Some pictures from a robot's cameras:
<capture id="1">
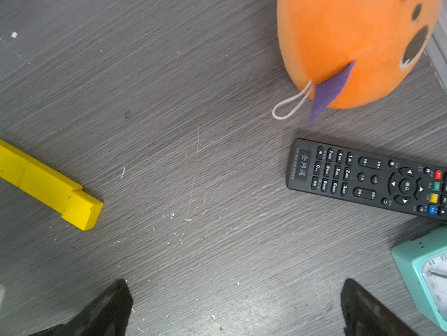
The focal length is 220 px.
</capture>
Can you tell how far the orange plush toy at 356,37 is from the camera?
124 mm
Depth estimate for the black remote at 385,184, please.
181 mm
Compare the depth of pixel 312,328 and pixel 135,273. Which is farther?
pixel 135,273
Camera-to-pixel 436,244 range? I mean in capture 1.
168 mm
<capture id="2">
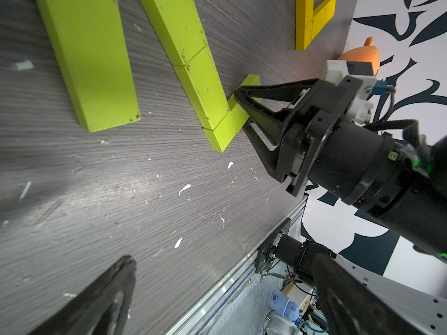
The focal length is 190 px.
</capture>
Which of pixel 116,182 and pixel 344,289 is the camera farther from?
pixel 116,182
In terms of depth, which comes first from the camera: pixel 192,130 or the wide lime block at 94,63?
the wide lime block at 94,63
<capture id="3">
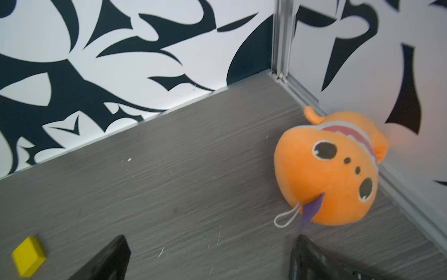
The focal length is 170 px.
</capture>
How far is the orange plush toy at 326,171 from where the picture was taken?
183 mm
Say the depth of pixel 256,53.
471 mm
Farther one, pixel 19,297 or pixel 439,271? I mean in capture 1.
pixel 19,297
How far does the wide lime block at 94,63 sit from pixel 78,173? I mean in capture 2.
59 mm
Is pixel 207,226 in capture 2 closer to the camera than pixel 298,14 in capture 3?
yes
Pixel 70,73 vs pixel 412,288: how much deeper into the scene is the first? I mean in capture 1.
90 mm
